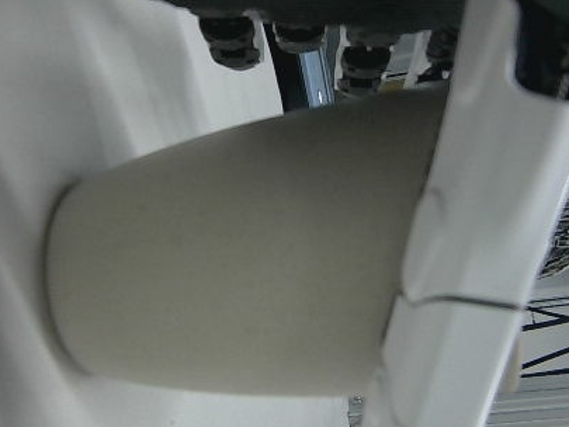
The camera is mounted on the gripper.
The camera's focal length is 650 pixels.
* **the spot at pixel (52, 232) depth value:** 162 millimeters.
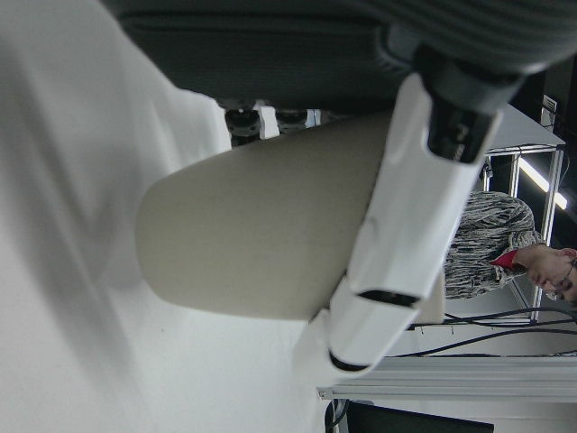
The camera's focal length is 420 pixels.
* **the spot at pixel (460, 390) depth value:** 606 millimeters.
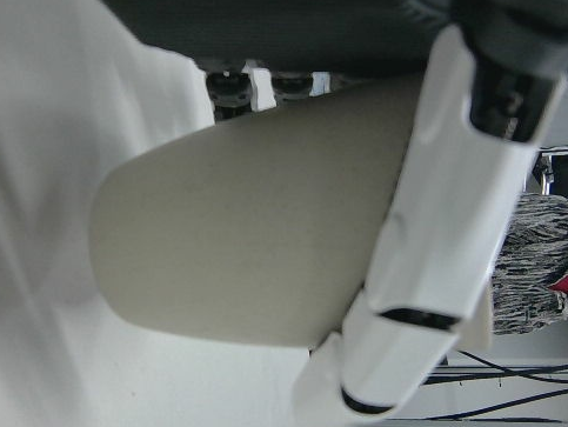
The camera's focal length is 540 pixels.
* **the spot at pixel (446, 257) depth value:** 81 millimeters.
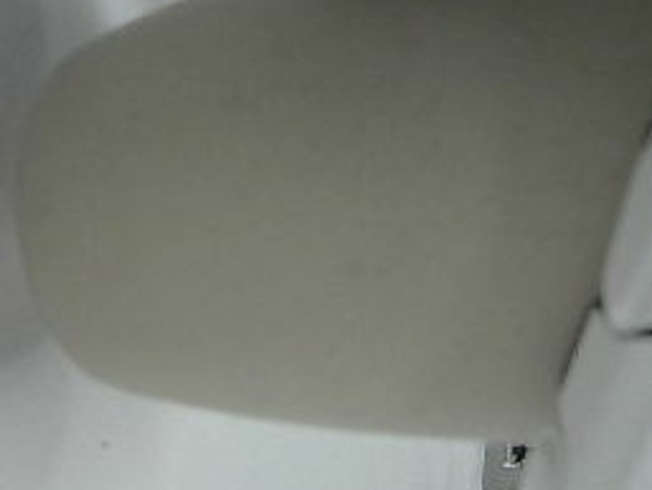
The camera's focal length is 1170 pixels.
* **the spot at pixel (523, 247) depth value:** 110 millimeters.
